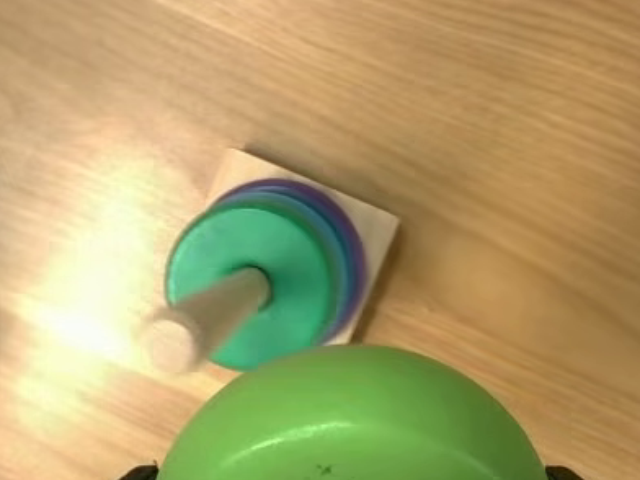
Tell me if point column 239, row 348 is farther away than point column 541, row 77.
no

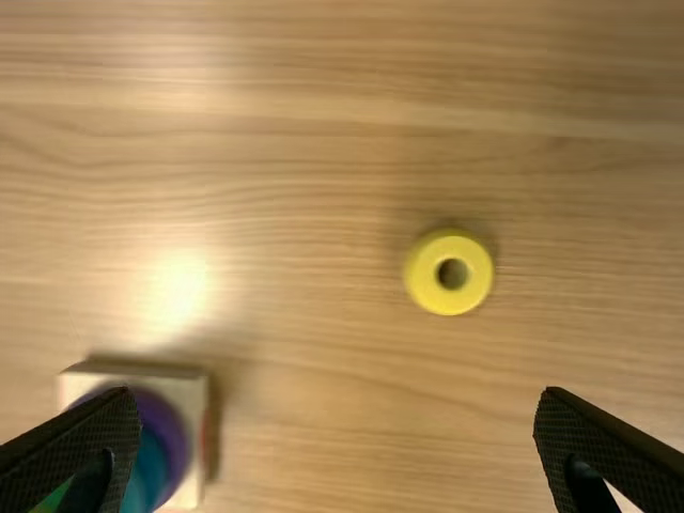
Tell me if point column 229, row 136 is farther away than point column 565, row 463.
yes

